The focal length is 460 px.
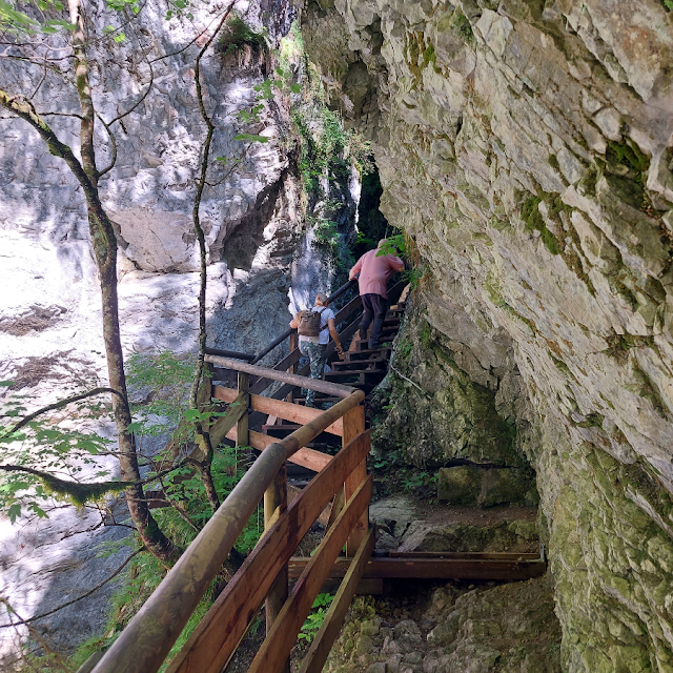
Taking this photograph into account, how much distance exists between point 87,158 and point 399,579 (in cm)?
406

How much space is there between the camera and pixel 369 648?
10.1 feet

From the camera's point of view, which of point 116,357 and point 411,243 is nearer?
point 116,357

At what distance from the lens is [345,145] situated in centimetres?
1205

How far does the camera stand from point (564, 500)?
9.23ft

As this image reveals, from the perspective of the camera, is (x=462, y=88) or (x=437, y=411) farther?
(x=437, y=411)

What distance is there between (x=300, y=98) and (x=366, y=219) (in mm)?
4665

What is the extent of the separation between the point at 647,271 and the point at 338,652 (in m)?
3.20

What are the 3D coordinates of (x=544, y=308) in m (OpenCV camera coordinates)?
(0.88, -0.12, 1.94)

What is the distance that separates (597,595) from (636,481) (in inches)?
26.9

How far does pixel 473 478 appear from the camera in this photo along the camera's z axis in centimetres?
521

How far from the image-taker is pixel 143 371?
14.2 feet

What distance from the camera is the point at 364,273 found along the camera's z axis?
7.69m

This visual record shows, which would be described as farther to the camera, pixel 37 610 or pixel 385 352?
pixel 385 352

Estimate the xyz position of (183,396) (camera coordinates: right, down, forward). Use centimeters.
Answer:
(-208, 82, 623)

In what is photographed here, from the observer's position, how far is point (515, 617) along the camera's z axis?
3014 millimetres

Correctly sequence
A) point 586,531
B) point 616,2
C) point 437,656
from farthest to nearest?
point 437,656
point 586,531
point 616,2

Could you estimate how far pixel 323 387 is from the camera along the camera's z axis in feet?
11.8

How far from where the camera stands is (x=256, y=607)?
1651mm

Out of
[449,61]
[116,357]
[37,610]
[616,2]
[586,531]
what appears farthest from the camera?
[37,610]

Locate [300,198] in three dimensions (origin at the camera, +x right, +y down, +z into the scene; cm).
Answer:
(-79, -301, 995)

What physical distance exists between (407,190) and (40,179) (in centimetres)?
664

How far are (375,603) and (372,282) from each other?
5055 mm
